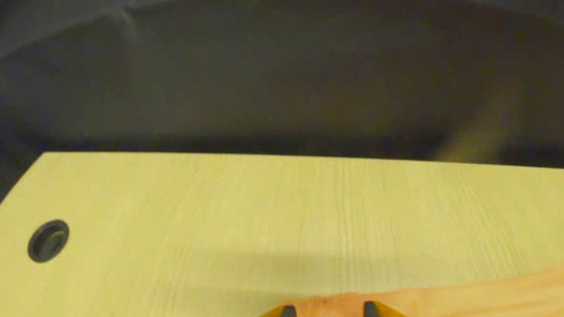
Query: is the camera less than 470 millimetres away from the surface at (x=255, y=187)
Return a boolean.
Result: True
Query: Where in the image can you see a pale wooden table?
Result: (x=310, y=212)
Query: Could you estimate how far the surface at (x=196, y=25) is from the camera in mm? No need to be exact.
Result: 274
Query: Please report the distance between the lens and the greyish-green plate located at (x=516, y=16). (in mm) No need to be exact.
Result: Not in the image.
